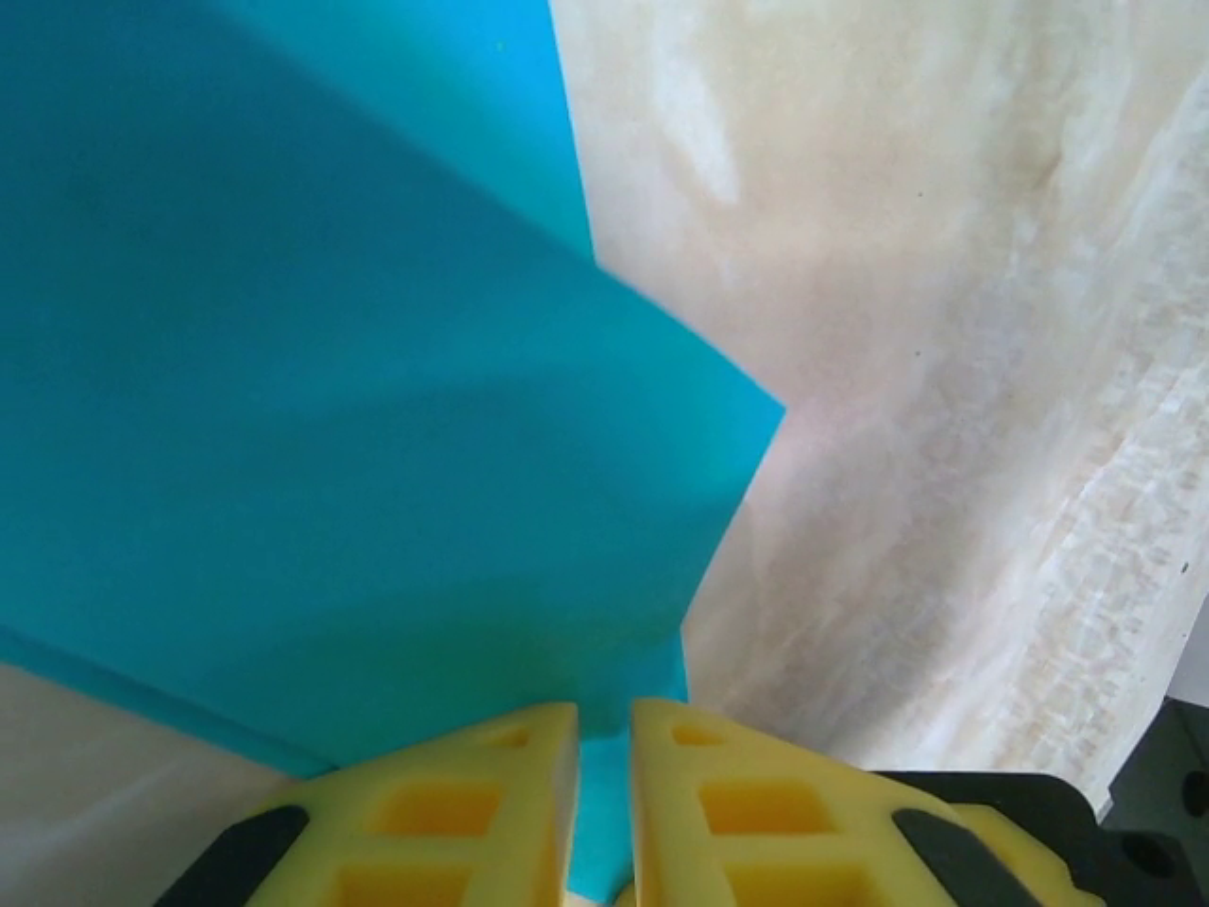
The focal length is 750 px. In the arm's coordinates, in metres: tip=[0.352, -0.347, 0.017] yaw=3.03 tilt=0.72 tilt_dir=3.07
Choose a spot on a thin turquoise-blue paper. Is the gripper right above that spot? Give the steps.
Thin turquoise-blue paper: at (371, 477)
Where the gripper would land: (588, 722)
Gap right in the image ≈ -0.024 m
Gap up in the image ≈ 0.042 m
Image right, in the arm's axes = (cos(yaw), sin(yaw)) = (cos(3.03), sin(3.03)) = (-0.994, 0.111)
Image up, in the arm's axes = (-sin(yaw), cos(yaw)) = (-0.111, -0.994)
Move = gap right × image right + gap up × image up = -0.024 × (-0.994, 0.111) + 0.042 × (-0.111, -0.994) = (0.019, -0.044) m
Goal = tip + move = (0.352, -0.347) + (0.019, -0.044) = (0.371, -0.391) m
Distance to move = √(0.019² + (-0.044)²) = 0.048 m
Lined up (within 0.02 m)? 0.048 ≥ 0.02, so no
